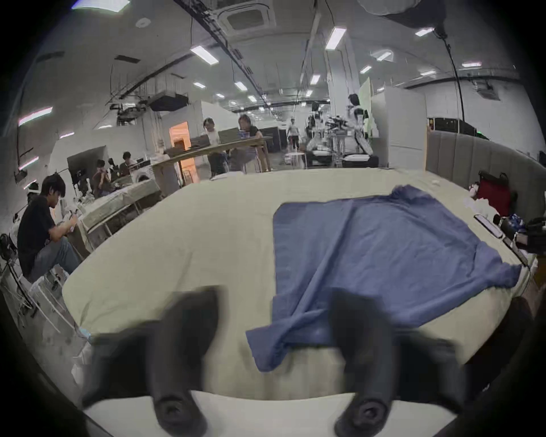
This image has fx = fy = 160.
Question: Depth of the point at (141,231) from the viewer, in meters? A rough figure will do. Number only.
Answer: 0.5

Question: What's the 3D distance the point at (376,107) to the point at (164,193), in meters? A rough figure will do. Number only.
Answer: 4.4

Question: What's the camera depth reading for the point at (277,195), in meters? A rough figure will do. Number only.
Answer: 0.7

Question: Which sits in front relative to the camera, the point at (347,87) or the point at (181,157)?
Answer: point at (181,157)

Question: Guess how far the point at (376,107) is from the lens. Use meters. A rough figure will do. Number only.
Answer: 2.5

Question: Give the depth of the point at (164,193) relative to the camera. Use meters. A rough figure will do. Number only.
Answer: 2.1

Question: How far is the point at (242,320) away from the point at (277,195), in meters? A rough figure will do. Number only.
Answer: 0.5

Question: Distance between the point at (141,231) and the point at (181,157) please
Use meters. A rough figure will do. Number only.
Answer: 1.7

